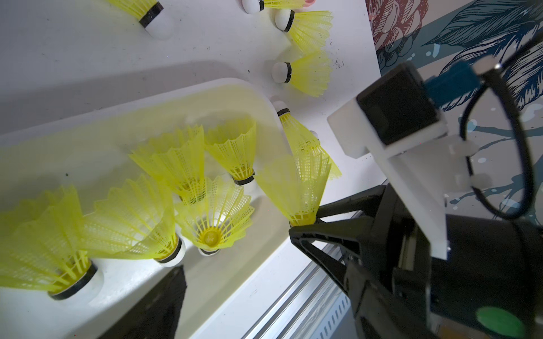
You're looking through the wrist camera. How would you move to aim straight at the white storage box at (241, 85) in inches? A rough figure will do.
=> left by 1 inch, up by 3 inches
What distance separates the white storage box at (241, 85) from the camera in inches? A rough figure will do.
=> 7 inches
